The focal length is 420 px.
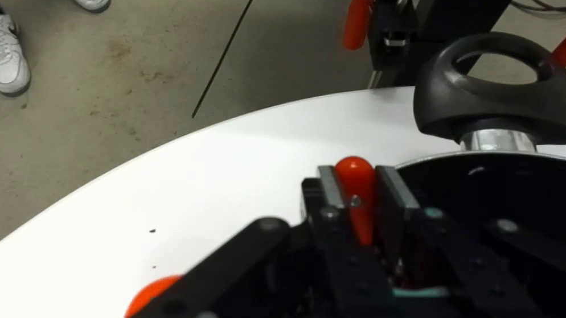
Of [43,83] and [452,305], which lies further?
[43,83]

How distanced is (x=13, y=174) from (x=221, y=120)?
544 millimetres

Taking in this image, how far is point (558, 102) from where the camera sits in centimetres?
19.1

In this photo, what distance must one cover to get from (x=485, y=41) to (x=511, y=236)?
0.12 meters

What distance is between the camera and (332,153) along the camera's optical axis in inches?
11.50

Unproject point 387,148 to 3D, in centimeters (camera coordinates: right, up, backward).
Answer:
(7.4, 0.7, -29.6)

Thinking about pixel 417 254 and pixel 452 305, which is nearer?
pixel 452 305

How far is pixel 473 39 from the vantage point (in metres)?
0.21

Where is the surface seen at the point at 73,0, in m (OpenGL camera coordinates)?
(-0.647, 0.489, -1.265)

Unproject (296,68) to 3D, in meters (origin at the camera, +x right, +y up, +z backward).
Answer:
(0.040, 0.259, -1.185)

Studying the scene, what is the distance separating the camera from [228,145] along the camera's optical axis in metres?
0.29

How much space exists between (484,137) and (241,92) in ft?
3.28

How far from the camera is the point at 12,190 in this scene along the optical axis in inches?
41.09

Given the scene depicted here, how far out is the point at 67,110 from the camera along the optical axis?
3.685 feet

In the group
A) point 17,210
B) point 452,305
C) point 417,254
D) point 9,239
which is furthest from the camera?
point 17,210

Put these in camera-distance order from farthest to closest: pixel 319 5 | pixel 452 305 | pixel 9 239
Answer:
1. pixel 319 5
2. pixel 9 239
3. pixel 452 305

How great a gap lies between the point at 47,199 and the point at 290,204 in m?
0.96

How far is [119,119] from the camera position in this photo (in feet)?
3.66

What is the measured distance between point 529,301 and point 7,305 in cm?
27.7

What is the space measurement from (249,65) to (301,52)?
0.16 meters

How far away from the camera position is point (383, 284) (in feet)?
0.30

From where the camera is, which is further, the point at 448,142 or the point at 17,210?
the point at 17,210

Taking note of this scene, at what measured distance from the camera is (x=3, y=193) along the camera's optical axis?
104.1cm
